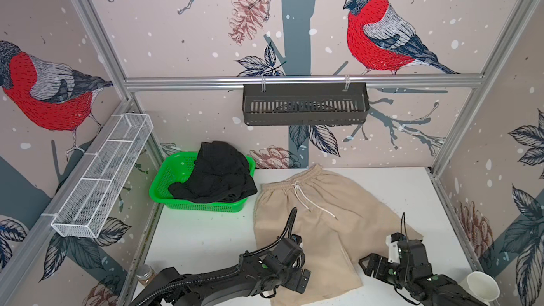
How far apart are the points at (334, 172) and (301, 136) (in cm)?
21.4
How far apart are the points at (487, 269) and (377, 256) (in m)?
0.470
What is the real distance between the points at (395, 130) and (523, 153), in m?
0.432
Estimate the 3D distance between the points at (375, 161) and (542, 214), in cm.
61.5
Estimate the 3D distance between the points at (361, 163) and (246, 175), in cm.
51.6
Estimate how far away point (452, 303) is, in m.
0.569
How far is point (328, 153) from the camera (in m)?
1.215
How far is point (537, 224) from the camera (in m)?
0.745
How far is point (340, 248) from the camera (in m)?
0.942
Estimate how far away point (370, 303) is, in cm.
86.7
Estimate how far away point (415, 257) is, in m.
0.683
